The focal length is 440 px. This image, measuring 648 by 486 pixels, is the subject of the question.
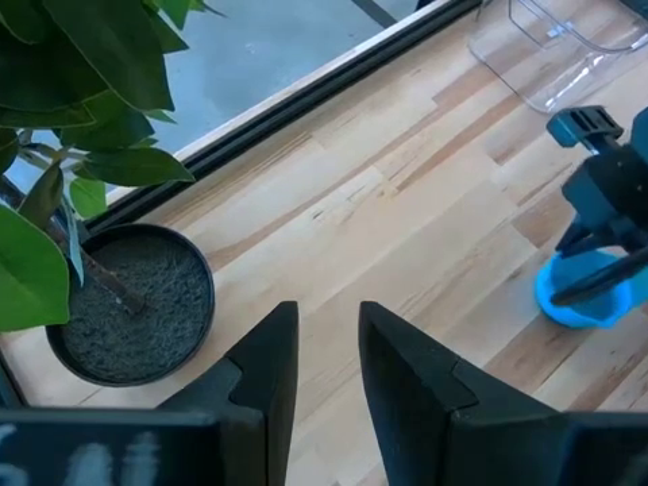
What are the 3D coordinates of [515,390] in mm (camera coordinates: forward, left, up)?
(67, -28, -22)

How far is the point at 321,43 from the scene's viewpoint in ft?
5.579

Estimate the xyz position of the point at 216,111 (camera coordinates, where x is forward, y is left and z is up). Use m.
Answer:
(1.536, 0.384, 0.468)

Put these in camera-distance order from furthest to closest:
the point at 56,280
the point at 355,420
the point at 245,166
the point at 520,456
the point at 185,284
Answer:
the point at 245,166, the point at 355,420, the point at 185,284, the point at 56,280, the point at 520,456

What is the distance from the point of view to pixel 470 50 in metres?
0.567

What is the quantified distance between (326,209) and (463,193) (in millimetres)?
151

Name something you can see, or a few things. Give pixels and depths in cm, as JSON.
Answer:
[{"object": "plant pot", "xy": [131, 300], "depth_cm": 30.1}]

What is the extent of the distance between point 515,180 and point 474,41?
207mm

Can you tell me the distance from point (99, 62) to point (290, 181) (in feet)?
1.260

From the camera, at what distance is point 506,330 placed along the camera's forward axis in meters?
0.425

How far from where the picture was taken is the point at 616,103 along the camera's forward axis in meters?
0.551

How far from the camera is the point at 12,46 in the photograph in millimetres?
83

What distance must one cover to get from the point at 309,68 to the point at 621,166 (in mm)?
1490

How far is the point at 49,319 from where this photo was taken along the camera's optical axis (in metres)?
0.108

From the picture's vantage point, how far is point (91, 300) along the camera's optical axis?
311 mm

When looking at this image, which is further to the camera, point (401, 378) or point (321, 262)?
point (321, 262)

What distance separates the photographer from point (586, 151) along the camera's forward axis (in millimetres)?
517

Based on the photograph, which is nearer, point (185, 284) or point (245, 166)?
point (185, 284)
